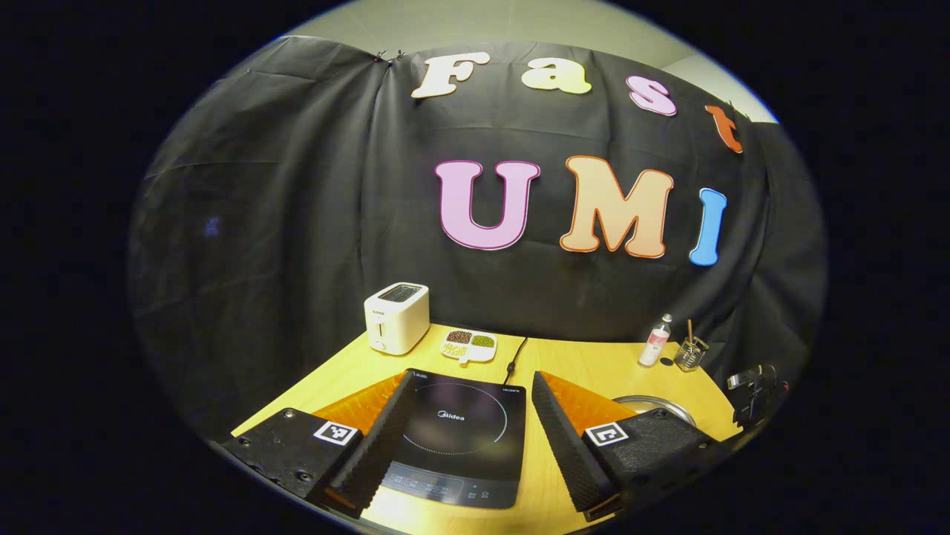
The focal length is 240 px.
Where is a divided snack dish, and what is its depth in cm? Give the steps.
Location: (467, 346)
Opposite edges: (442, 343), (496, 351)
Apparent span = √((496 − 442)² + (351 − 343)²) = 55 px
Actual span ≈ 15.2 cm
Depth = focal length × actual span / apparent span = 240 × 15.2 / 55 = 66.3 cm
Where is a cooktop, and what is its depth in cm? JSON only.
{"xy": [456, 434], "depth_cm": 29.9}
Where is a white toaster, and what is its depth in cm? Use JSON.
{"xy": [395, 317], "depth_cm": 52.1}
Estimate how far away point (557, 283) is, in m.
0.65
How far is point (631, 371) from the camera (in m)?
0.51
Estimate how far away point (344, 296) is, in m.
0.75
